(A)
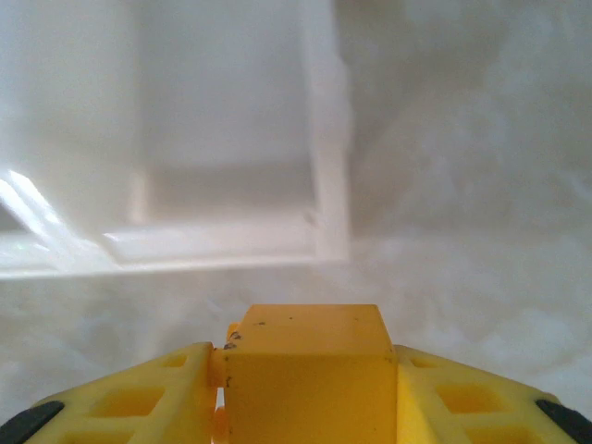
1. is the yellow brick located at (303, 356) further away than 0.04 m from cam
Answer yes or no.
yes
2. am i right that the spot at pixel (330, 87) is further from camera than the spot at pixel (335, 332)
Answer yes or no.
yes
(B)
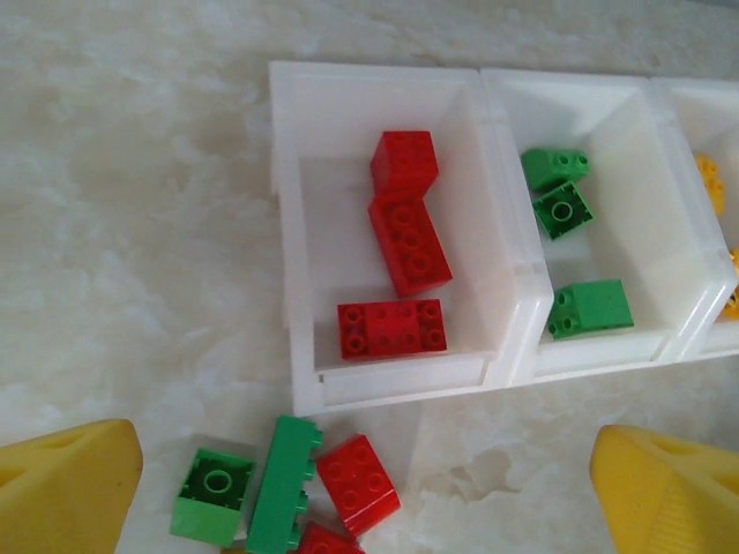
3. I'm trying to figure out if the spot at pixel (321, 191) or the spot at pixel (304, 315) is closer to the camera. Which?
the spot at pixel (304, 315)
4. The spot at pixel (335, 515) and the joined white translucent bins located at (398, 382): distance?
0.084 m
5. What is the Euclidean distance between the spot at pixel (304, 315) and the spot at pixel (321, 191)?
0.128 m
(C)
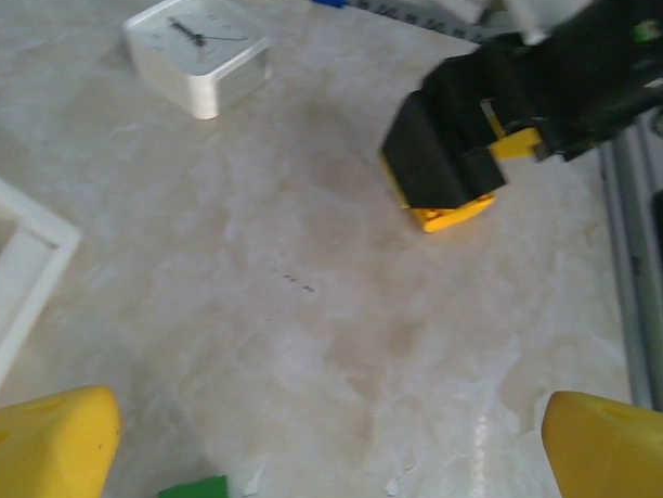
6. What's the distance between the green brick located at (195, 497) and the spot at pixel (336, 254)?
0.160 m
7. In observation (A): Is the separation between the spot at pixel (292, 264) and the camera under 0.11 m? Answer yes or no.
no
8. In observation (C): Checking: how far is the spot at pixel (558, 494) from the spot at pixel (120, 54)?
0.439 m
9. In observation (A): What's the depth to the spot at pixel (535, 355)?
0.168 m
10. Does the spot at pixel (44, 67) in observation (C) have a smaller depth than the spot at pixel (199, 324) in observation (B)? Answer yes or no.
no
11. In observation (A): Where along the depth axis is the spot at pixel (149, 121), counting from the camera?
0.201 m
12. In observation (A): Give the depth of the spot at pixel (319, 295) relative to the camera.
0.185 m
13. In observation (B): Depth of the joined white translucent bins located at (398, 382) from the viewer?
0.240 m
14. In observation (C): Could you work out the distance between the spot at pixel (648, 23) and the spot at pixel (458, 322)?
0.178 m
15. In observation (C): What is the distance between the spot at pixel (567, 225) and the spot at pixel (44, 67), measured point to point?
0.428 m
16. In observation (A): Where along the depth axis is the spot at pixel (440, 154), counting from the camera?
0.180 m
